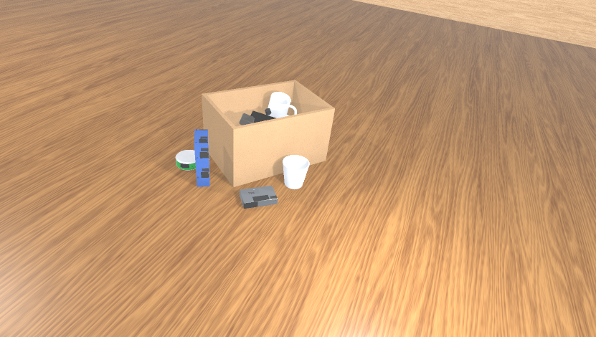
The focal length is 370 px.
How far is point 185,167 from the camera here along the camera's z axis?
125.9 cm

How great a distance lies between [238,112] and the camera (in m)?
1.374

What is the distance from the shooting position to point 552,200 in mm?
1354

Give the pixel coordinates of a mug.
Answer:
(280, 108)

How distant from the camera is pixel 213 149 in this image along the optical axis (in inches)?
51.45

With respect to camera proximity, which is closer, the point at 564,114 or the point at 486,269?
the point at 486,269

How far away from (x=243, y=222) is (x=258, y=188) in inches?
5.62

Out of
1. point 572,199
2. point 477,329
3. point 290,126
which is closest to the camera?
point 477,329

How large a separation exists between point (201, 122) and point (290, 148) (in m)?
0.485

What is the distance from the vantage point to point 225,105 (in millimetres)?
1327

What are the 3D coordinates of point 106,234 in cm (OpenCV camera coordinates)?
(-52.1, 17.8, 100.8)

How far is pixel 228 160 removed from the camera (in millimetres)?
1201

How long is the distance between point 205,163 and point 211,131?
0.164m

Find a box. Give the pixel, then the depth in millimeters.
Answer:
(201, 158), 1145 millimeters

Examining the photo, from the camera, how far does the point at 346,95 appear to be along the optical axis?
1.920 metres

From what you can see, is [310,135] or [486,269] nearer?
[486,269]

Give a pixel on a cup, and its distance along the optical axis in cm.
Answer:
[295, 176], 120.6 cm

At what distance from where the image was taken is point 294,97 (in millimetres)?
1466

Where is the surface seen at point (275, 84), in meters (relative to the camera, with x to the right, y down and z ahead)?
(-0.087, -0.318, 1.397)

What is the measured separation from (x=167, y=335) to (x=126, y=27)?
2254mm
